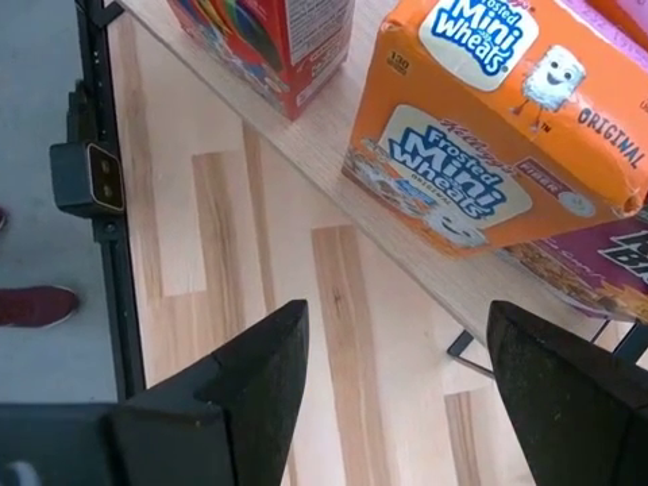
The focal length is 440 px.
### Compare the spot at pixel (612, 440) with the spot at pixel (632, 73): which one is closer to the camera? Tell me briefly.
Closer: the spot at pixel (612, 440)

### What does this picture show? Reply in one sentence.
A robot gripper is positioned near a wooden shelf that holds several colorful boxes, including an orange box of Frosted Mini Wheats.

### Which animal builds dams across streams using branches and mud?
Beavers build dams out of branches and mud.

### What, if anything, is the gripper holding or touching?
The gripper is open and isn't holding anything.

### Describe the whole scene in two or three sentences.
A light wooden shelf runs diagonally across the view, with an orange cereal box, a red box and a purple package on it. Below it is a striped wooden surface edged by a black rail with a small dark device attached. The dark jaws of a gripper reach in from the bottom, and a dark red shoe is visible on the grey floor at the left.

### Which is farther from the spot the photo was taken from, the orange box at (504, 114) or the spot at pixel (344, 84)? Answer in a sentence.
That would be the spot at pixel (344, 84).

